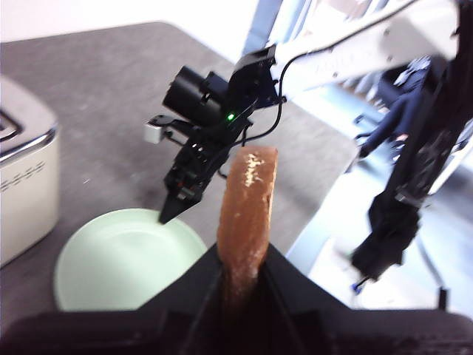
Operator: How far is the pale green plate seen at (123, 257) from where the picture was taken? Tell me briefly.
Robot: Roughly 478 millimeters.
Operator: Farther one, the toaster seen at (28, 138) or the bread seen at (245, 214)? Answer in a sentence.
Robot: It's the toaster.
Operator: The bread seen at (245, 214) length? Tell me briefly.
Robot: 54 millimeters, roughly.
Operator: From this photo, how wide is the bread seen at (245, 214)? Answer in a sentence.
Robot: I'd say 15 millimeters.
